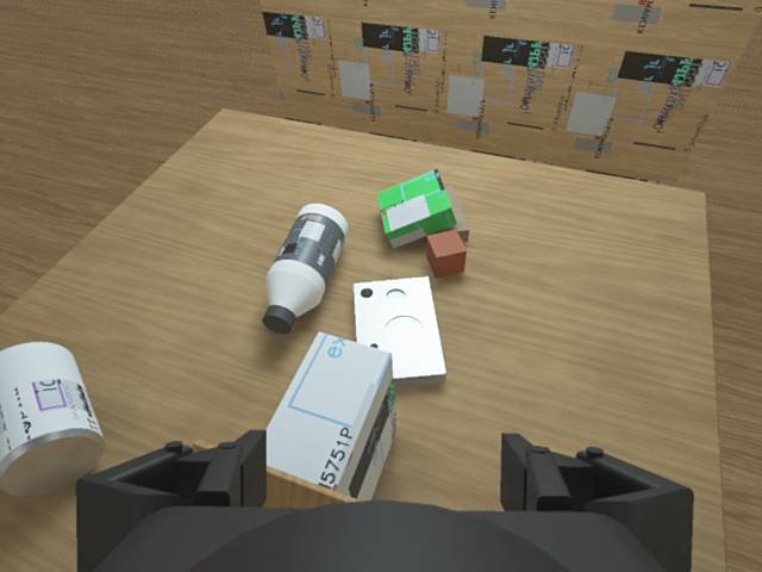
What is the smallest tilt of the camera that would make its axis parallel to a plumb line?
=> 40°.
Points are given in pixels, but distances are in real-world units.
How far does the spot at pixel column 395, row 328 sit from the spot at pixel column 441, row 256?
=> 9 centimetres.
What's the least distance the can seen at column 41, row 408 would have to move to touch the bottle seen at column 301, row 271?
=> 16 centimetres.
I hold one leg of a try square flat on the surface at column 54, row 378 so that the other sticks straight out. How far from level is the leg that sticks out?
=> 43°.
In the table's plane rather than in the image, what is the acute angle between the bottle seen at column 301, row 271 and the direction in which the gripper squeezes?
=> 77°.
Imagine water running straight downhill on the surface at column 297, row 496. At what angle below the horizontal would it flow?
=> 56°.
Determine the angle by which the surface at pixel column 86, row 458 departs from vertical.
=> 0°.
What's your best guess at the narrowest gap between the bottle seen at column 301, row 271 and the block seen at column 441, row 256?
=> 9 centimetres.
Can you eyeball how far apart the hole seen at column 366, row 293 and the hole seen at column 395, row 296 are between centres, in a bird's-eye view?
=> 3 centimetres.
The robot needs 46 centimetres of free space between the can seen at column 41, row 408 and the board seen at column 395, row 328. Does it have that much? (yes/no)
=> No.
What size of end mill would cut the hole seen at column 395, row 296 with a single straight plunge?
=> 2 centimetres.
